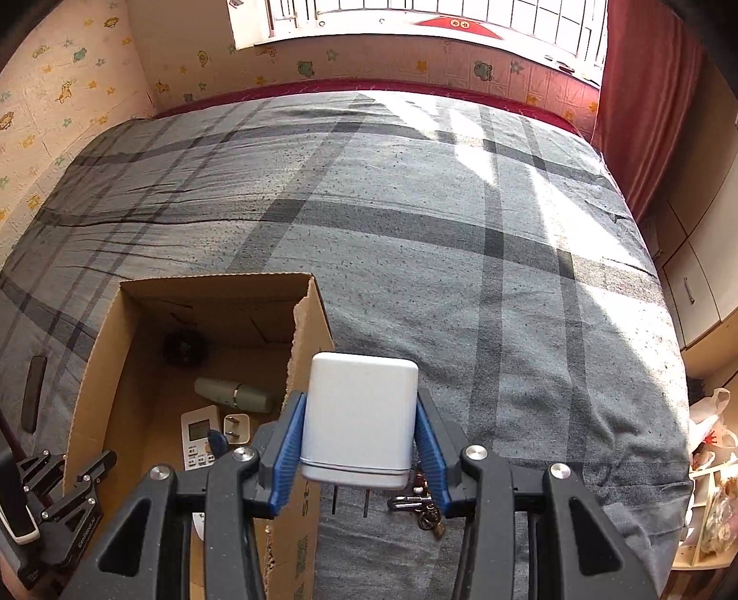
estimated depth of pixel (297, 415) ... 96 mm
pixel (413, 177) distance from viewpoint ... 455 mm
sensor-to-pixel (507, 329) distance ... 294 mm
pixel (250, 199) camera range ... 443 mm
Euclidean pixel (538, 461)–pixel (507, 329) ... 144 mm
distance camera to pixel (536, 281) ... 334 mm
